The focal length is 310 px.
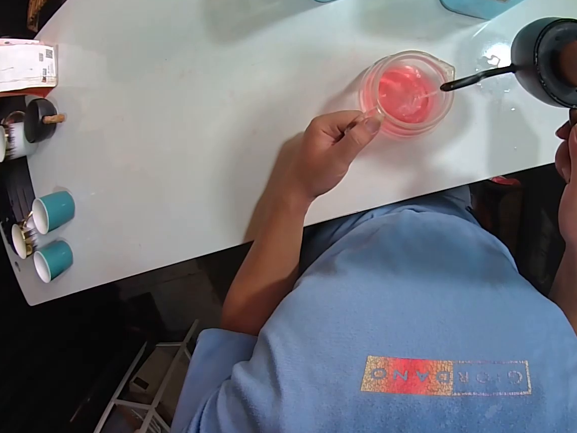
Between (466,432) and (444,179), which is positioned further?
(444,179)

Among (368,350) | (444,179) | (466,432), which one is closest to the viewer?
(466,432)

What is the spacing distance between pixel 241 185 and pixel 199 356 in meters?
0.22

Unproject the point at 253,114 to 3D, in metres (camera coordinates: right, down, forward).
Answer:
(-0.049, -0.129, 0.384)

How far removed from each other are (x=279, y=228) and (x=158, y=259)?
0.26 metres

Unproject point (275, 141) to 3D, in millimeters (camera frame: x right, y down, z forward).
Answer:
(-19, -95, 389)

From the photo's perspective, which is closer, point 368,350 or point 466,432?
point 466,432

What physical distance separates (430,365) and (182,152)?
0.40 m

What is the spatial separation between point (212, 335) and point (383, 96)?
34.9cm

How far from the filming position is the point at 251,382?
190mm

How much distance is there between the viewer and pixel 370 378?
160mm

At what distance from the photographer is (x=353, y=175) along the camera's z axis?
38.4 centimetres

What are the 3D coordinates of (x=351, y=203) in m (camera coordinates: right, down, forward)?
(0.081, -0.017, 0.397)

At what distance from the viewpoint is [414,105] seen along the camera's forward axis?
13.23 inches

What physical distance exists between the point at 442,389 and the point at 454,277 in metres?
0.12

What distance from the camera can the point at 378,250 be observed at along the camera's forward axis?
0.948 feet

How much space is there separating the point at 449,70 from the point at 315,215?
25.0 cm

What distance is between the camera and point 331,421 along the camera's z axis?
145 mm

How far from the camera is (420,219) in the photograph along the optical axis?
314 mm

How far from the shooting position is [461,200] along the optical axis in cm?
54.2

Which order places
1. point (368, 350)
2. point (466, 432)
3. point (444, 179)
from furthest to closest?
1. point (444, 179)
2. point (368, 350)
3. point (466, 432)

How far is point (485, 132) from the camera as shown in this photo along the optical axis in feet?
1.07
